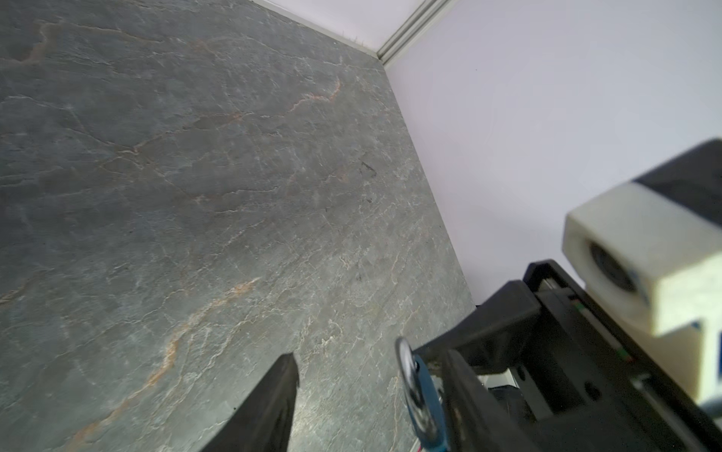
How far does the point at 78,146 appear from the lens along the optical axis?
0.227m

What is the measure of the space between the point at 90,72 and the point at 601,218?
15.64 inches

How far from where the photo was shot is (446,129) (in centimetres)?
65.4

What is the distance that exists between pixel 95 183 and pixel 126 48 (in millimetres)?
150

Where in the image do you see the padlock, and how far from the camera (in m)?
[427, 408], 0.117 m

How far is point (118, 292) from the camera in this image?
0.219 meters

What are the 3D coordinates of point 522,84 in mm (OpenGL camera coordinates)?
(356, 291, -554)

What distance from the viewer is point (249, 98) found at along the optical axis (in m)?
0.363

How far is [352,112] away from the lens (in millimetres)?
526

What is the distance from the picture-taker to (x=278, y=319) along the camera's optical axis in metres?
0.302

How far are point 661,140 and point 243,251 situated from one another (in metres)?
0.719

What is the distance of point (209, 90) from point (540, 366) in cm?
41.7

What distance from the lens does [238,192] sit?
31.3 centimetres

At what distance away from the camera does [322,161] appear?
427 mm

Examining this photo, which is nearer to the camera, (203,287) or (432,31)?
(203,287)

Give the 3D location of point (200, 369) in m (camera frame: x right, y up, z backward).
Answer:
(-0.148, -0.124, -0.240)

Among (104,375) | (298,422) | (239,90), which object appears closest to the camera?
(104,375)

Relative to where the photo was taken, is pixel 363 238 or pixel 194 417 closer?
pixel 194 417
